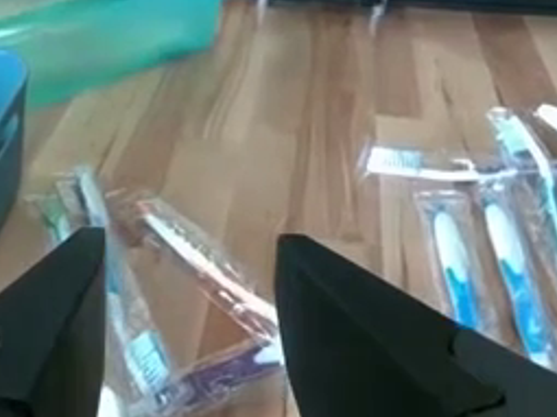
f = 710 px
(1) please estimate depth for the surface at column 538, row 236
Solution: ~43.1 cm
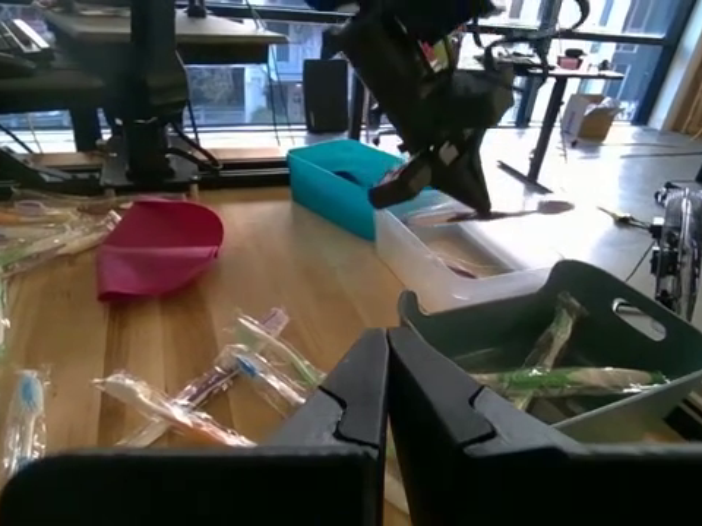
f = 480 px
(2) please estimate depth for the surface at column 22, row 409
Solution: ~31.5 cm
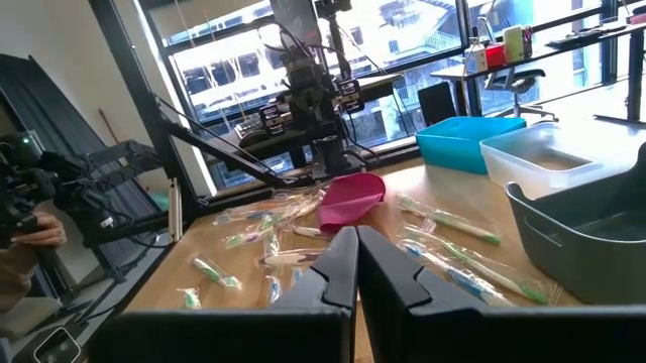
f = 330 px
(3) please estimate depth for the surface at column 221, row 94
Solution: ~357.2 cm
